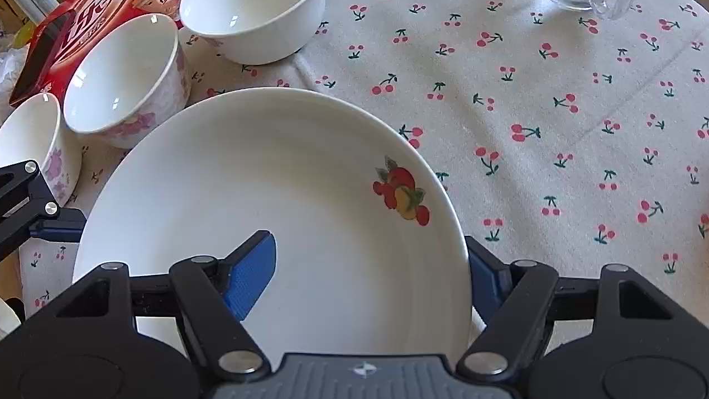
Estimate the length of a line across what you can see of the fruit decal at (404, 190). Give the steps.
Actual span ≈ 1.2 cm
Edge pixels: (393, 208), (413, 179)
Span in pixels = √((413 − 393)² + (208 − 179)²) = 35 px
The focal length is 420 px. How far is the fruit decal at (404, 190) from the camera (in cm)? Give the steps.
Distance = focal length × actual span ÷ span in pixels = 420 × 1.2 ÷ 35 = 14.4 cm
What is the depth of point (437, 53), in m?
0.264
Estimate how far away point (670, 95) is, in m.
0.213
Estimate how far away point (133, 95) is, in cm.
30.0
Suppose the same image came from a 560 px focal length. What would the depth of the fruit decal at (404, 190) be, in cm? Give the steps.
Distance = focal length × actual span ÷ span in pixels = 560 × 1.2 ÷ 35 = 19.2 cm
